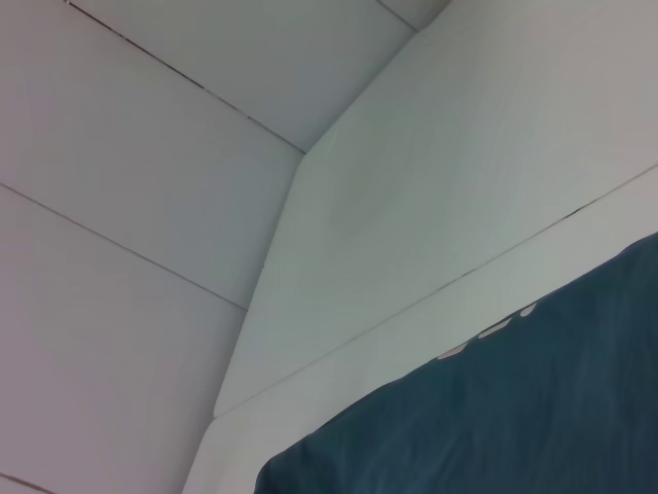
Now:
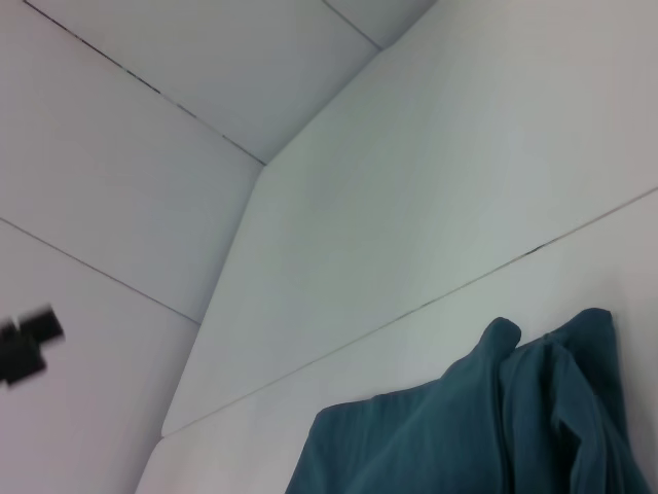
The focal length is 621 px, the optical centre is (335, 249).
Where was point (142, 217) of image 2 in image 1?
[188, 208]
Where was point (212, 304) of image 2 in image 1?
[258, 290]
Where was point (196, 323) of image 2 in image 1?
[244, 309]
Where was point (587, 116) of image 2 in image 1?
[625, 78]
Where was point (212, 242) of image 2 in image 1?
[256, 231]
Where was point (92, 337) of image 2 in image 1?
[145, 323]
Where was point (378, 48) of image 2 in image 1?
[414, 30]
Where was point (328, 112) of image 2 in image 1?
[365, 98]
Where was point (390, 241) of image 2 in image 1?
[430, 216]
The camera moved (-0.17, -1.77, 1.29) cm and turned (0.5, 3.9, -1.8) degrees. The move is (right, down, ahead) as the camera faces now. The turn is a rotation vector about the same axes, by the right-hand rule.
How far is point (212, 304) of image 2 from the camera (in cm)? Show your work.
Match in image 1: (258, 290)
Lens distortion: small
Without the rotation = (258, 290) rotated by (-0.5, -3.9, 1.8) degrees = (213, 293)
Parallax in y = 293 − 304 = -11 px
Pixels from centre = 293 − 249 = 44 px
Depth = (focal length × move down − pixels from centre × move ahead) / parallax = (621 × (-1.77) − 44 × 1.29) / (-11) = (-1099.17 − 56.76) / (-11) = -1155.93 / (-11) = 105.1 cm
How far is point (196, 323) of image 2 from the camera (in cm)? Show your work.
Match in image 1: (244, 309)
Lens distortion: small
Without the rotation = (244, 309) rotated by (-0.5, -3.9, 1.8) degrees = (198, 312)
Parallax in y = 312 − 323 = -11 px
Pixels from centre = 312 − 249 = 63 px
Depth = (focal length × move down − pixels from centre × move ahead) / parallax = (621 × (-1.77) − 63 × 1.29) / (-11) = (-1099.17 − 81.27) / (-11) = -1180.44 / (-11) = 107.3 cm
